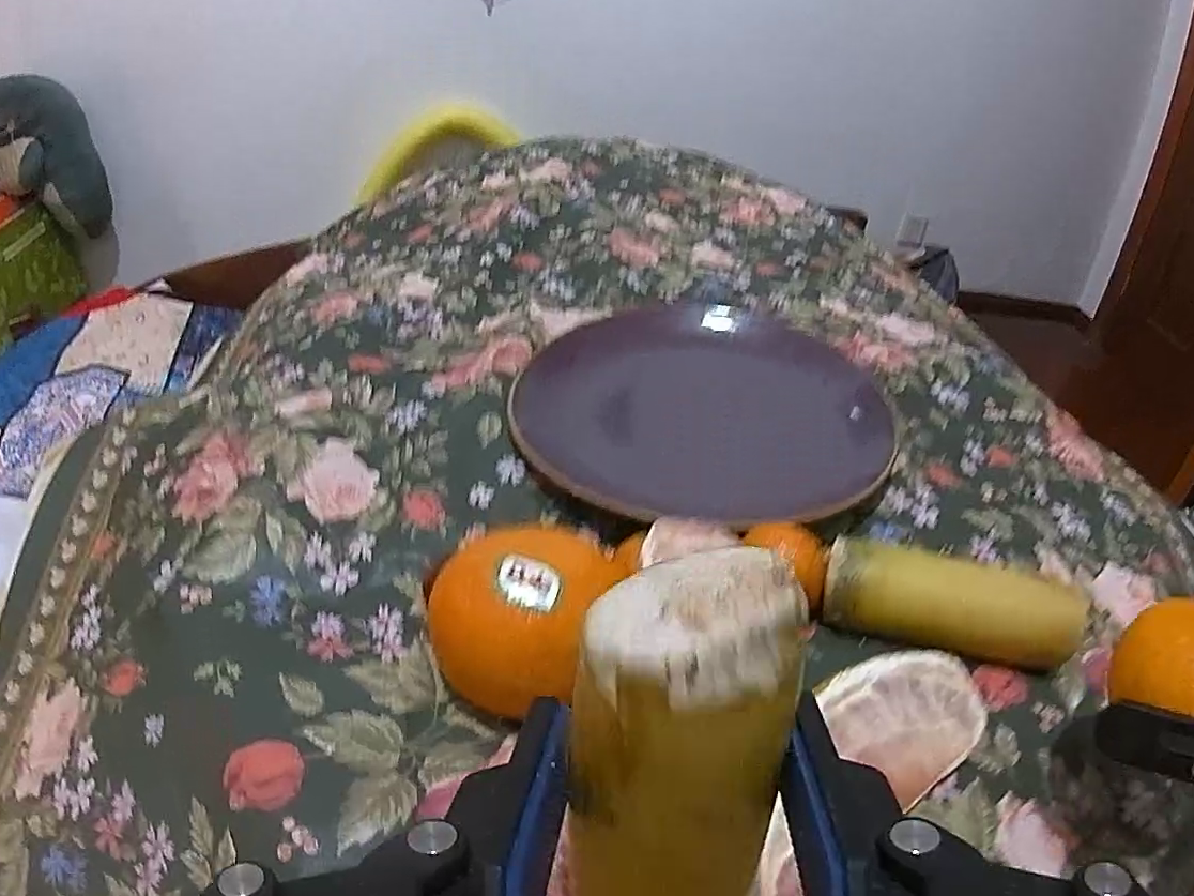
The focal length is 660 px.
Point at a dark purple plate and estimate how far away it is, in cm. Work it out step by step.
Position in the image: (714, 413)
Edges: (508, 400), (895, 428)
Apparent size = √((895 − 508)² + (428 − 400)²) = 388 px
Real size ≈ 19.4 cm
Depth = focal length × real size / apparent size = 660 × 19.4 / 388 = 33.0 cm
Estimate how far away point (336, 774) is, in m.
0.168
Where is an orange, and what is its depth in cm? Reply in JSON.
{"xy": [505, 606], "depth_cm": 17.8}
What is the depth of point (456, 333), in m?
0.405
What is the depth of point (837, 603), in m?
0.235
